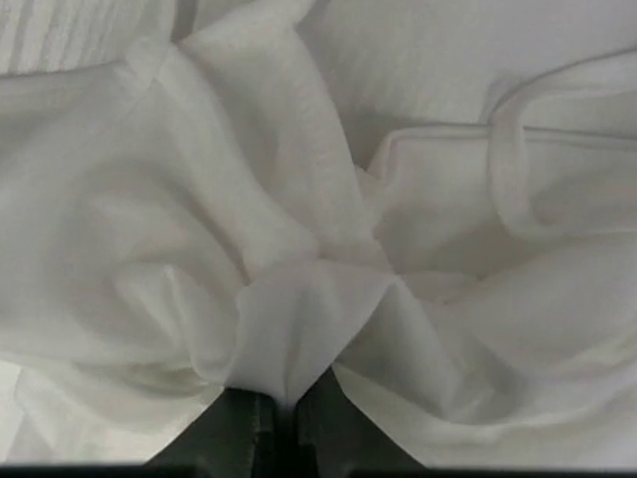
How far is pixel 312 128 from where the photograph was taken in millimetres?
138

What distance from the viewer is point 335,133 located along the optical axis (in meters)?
0.14

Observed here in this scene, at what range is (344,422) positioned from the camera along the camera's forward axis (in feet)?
0.31

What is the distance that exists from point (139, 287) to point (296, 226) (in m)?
0.04

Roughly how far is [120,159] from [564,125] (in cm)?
10.2

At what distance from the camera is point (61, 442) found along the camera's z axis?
0.16 m

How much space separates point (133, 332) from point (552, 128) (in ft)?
0.35

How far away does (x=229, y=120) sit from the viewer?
0.451 feet

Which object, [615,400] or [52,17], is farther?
[615,400]

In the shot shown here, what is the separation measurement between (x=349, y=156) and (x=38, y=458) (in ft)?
0.39

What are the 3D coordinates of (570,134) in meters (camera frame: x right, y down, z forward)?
(0.058, -0.024, 0.144)

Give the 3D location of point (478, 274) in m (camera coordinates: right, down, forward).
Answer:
(0.040, 0.009, 0.153)

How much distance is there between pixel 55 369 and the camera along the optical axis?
145 millimetres

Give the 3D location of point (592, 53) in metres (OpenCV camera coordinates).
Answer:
(0.061, -0.041, 0.140)

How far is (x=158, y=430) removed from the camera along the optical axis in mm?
145

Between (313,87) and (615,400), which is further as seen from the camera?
(615,400)

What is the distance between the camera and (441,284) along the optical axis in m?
0.15

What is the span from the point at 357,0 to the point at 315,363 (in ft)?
0.25

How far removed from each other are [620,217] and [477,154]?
0.04 metres

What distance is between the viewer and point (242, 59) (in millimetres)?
135
